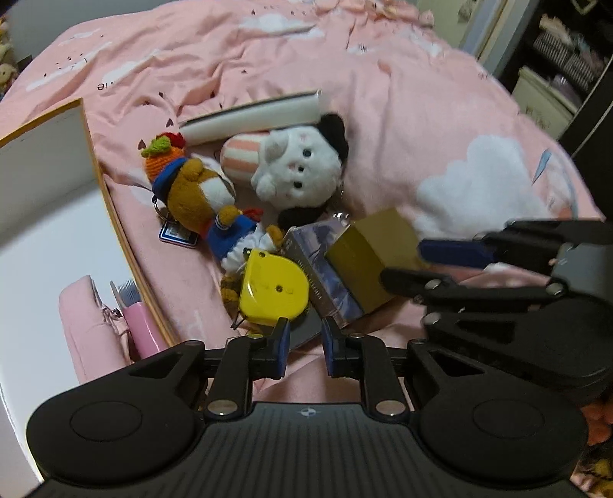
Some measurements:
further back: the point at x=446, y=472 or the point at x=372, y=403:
The point at x=372, y=403
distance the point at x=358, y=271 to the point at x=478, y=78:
77.5 centimetres
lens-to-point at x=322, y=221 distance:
25.2 centimetres
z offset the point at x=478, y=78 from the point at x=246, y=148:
34.0 centimetres
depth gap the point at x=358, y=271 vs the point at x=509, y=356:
13.7 centimetres
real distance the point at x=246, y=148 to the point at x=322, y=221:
9.6 centimetres
